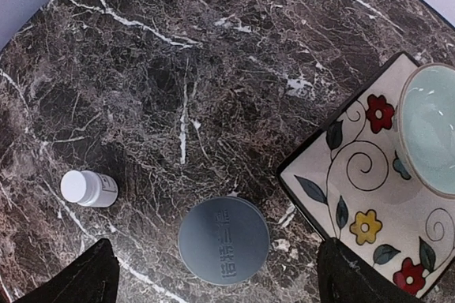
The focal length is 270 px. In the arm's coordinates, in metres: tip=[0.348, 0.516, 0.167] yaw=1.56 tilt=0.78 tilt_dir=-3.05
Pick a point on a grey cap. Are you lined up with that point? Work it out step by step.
Grey cap: at (223, 233)
Going straight down, the gripper lands at: (226, 241)
Gap right in the picture: about -0.001 m
Gap up in the picture: about 0.005 m
Picture right, in the arm's axes = (cos(yaw), sin(yaw)) = (cos(1.56), sin(1.56)) = (0.011, 1.000)
Picture up, in the arm's axes = (-sin(yaw), cos(yaw)) = (-1.000, 0.011)
Move = gap right * picture right + gap up * picture up = -0.001 * (0.011, 1.000) + 0.005 * (-1.000, 0.011) = (-0.005, -0.001) m
Target = tip + move = (0.348, 0.516) + (-0.005, -0.001) = (0.343, 0.515) m
Distance to move = sqrt((-0.005)^2 + (-0.001)^2) = 0.005 m
Lined up (within 0.02 m)? 0.005 < 0.02, so yes
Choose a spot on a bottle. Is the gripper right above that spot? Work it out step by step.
Bottle: at (88, 188)
Going straight down, the gripper lands at: (226, 241)
Gap right in the picture: about -0.119 m
Gap up in the picture: about 0.030 m
Picture right, in the arm's axes = (cos(yaw), sin(yaw)) = (cos(1.56), sin(1.56)) = (0.011, 1.000)
Picture up, in the arm's axes = (-sin(yaw), cos(yaw)) = (-1.000, 0.011)
Move = gap right * picture right + gap up * picture up = -0.119 * (0.011, 1.000) + 0.030 * (-1.000, 0.011) = (-0.031, -0.119) m
Target = tip + move = (0.348, 0.516) + (-0.031, -0.119) = (0.317, 0.397) m
Distance to move = sqrt((-0.031)^2 + (-0.119)^2) = 0.123 m
Lined up (within 0.02 m)? 0.123 >= 0.02, so no
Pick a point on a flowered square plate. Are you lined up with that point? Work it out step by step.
Flowered square plate: at (346, 179)
Going straight down, the gripper lands at: (226, 241)
Gap right in the picture: about 0.107 m
Gap up in the picture: about 0.039 m
Picture right, in the arm's axes = (cos(yaw), sin(yaw)) = (cos(1.56), sin(1.56)) = (0.011, 1.000)
Picture up, in the arm's axes = (-sin(yaw), cos(yaw)) = (-1.000, 0.011)
Move = gap right * picture right + gap up * picture up = 0.107 * (0.011, 1.000) + 0.039 * (-1.000, 0.011) = (-0.038, 0.107) m
Target = tip + move = (0.348, 0.516) + (-0.038, 0.107) = (0.310, 0.623) m
Distance to move = sqrt((-0.038)^2 + 0.107^2) = 0.114 m
Lined up (within 0.02 m)? 0.114 >= 0.02, so no
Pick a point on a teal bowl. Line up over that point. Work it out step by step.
Teal bowl: at (435, 118)
Going straight down, the gripper lands at: (226, 241)
Gap right in the picture: about 0.201 m
Gap up in the picture: about 0.084 m
Picture right, in the arm's axes = (cos(yaw), sin(yaw)) = (cos(1.56), sin(1.56)) = (0.011, 1.000)
Picture up, in the arm's axes = (-sin(yaw), cos(yaw)) = (-1.000, 0.011)
Move = gap right * picture right + gap up * picture up = 0.201 * (0.011, 1.000) + 0.084 * (-1.000, 0.011) = (-0.082, 0.202) m
Target = tip + move = (0.348, 0.516) + (-0.082, 0.202) = (0.266, 0.718) m
Distance to move = sqrt((-0.082)^2 + 0.202^2) = 0.218 m
Lined up to begin with (within 0.02 m)? 0.218 >= 0.02, so no
